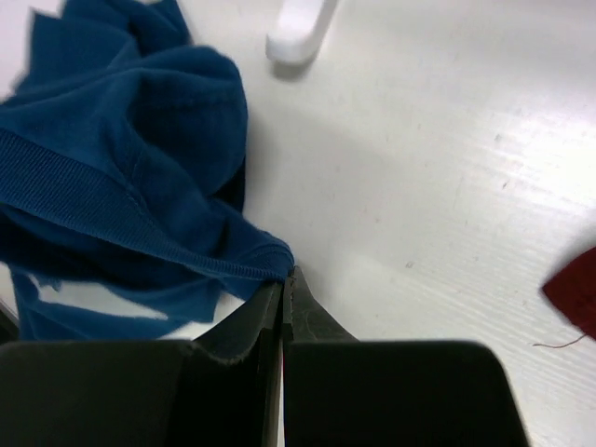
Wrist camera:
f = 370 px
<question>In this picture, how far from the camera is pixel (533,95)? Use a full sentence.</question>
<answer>The depth of pixel (533,95) is 20.6 centimetres.</answer>
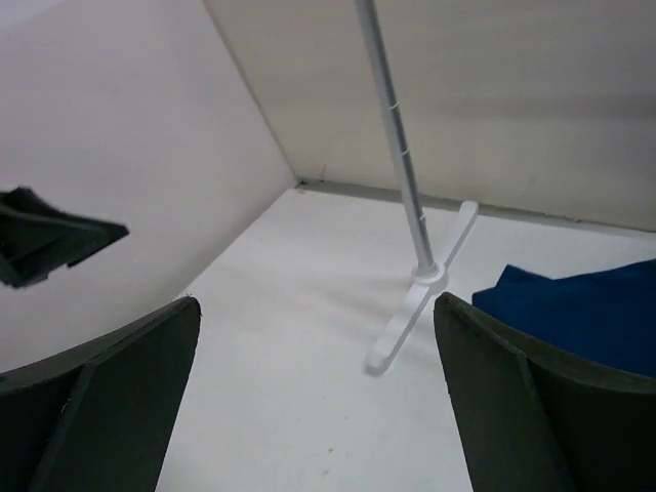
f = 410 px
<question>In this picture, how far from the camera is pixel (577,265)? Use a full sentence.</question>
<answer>The depth of pixel (577,265) is 60.4 centimetres.</answer>
